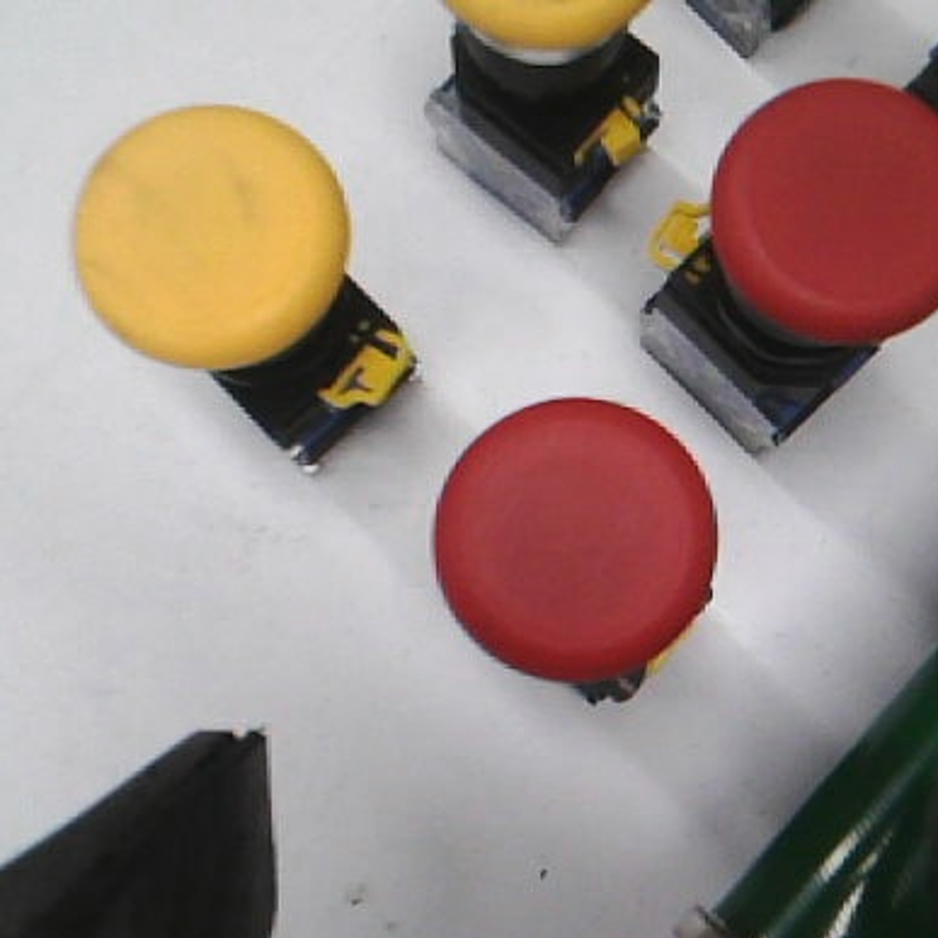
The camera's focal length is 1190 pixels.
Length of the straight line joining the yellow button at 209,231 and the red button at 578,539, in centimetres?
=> The real-world distance between the yellow button at 209,231 and the red button at 578,539 is approximately 6.7cm.
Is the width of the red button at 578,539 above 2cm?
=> yes
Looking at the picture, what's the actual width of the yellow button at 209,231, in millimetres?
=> The yellow button at 209,231 is roughly 37mm across.
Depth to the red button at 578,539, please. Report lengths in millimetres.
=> The distance between the lens and the red button at 578,539 is 156mm.
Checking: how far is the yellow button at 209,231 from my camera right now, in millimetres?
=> The yellow button at 209,231 appears at a camera distance of 165mm.
